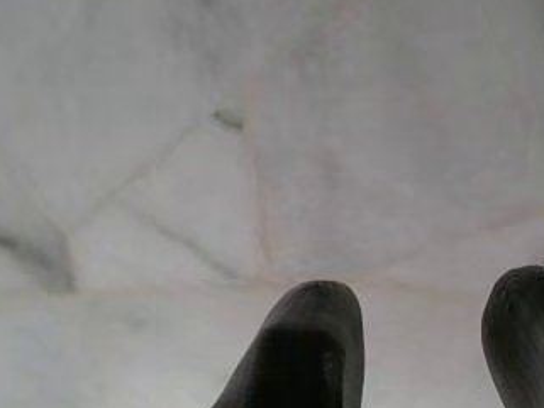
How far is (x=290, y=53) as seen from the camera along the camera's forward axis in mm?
693

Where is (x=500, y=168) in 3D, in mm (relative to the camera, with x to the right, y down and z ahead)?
(218, -34, 636)

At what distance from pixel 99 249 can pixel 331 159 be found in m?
0.256

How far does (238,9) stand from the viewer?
2.327 feet

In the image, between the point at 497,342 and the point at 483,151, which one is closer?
the point at 497,342

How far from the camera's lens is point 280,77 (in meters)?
0.694

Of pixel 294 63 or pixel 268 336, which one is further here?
pixel 294 63

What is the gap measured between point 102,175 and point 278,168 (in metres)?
0.183

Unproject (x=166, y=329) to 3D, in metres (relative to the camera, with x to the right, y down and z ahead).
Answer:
(-0.105, 0.129, 0.712)

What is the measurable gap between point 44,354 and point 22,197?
0.165m

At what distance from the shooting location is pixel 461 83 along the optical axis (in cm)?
65.0

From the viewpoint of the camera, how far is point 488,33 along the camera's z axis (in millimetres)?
647

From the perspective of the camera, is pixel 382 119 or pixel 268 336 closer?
pixel 268 336

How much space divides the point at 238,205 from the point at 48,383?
0.902ft

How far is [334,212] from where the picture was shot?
67.4cm

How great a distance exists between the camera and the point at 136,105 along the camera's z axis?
0.730 m

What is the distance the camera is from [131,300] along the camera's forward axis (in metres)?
0.723

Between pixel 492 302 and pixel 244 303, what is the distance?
0.606 m

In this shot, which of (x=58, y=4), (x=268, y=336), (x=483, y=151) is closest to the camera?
(x=268, y=336)

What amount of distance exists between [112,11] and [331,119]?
253 mm

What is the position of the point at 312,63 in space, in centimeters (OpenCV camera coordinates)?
(4.1, -13.7, 68.7)

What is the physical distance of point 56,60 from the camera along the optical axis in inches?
29.83

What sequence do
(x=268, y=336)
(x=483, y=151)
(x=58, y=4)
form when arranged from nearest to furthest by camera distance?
1. (x=268, y=336)
2. (x=483, y=151)
3. (x=58, y=4)
